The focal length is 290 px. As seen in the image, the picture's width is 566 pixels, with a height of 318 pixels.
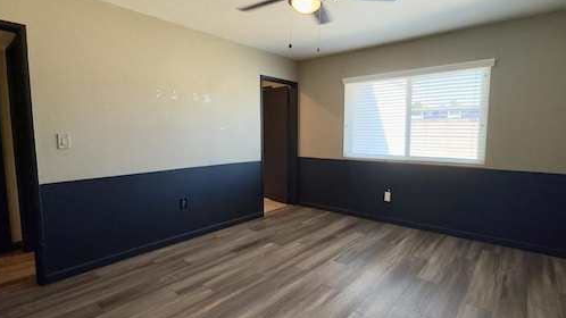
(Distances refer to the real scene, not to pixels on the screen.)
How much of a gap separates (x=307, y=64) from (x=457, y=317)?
407 cm

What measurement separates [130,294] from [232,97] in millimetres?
2593

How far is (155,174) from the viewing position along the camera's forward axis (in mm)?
3329

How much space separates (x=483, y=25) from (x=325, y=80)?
218 cm

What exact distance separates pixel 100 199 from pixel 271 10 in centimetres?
251

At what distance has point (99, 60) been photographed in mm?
2847

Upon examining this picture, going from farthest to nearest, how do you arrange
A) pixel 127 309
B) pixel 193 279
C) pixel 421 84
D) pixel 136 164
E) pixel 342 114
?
pixel 342 114 > pixel 421 84 > pixel 136 164 > pixel 193 279 > pixel 127 309

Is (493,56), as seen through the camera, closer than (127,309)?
No

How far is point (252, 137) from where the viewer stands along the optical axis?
437 cm

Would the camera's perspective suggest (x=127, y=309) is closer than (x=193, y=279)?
Yes

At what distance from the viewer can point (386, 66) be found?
4.04 meters

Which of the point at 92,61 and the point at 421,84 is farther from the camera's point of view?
the point at 421,84

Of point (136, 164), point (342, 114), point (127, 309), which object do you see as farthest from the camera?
point (342, 114)

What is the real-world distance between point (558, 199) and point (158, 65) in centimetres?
447

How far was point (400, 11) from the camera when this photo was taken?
9.63ft

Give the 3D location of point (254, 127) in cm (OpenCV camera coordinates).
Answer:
(-42, -46, 437)

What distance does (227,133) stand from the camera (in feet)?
13.2

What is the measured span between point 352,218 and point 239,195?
1.75m

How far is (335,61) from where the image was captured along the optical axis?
15.1 feet

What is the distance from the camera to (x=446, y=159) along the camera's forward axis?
3631 millimetres

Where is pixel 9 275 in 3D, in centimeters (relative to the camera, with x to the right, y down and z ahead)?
(-254, 108, 282)

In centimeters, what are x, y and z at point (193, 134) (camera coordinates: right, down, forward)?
(-109, -30, 365)

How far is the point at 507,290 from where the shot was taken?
7.75ft
